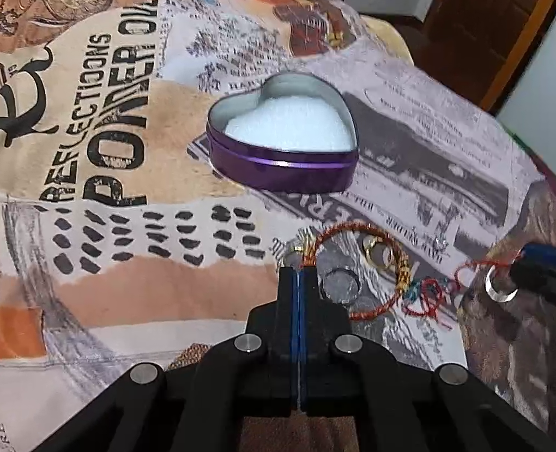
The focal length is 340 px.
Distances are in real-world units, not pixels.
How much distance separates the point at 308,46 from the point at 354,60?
0.207 feet

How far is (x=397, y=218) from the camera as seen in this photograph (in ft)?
0.669

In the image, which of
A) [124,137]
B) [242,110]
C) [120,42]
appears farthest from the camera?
[120,42]

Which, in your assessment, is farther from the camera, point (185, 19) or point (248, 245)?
point (185, 19)

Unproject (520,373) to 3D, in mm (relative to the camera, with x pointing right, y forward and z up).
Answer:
(137, 143, -91)

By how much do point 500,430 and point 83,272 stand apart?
0.165m

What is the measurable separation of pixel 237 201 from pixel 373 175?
9.6 centimetres

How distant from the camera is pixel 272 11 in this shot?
1.525 feet

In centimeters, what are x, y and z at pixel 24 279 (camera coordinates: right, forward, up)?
(-11.4, 11.8, -2.7)

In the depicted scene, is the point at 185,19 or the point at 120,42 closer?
the point at 120,42

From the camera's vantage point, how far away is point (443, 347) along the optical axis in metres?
0.153

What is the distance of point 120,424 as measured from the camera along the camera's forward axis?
52 millimetres

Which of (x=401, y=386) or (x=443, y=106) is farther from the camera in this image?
(x=443, y=106)

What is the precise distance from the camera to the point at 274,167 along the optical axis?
19.7cm

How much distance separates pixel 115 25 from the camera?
26.9 cm

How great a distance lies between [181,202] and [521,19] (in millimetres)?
1936

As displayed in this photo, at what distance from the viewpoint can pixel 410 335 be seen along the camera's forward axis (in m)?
0.159

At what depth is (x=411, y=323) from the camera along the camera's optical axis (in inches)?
6.42

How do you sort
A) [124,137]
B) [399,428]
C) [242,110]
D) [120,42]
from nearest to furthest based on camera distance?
[399,428] → [124,137] → [242,110] → [120,42]

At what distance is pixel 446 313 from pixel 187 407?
0.516 ft

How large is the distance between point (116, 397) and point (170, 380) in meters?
0.015

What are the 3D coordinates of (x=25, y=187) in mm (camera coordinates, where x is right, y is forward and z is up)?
(-154, 161, 19)

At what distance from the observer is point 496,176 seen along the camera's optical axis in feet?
0.786
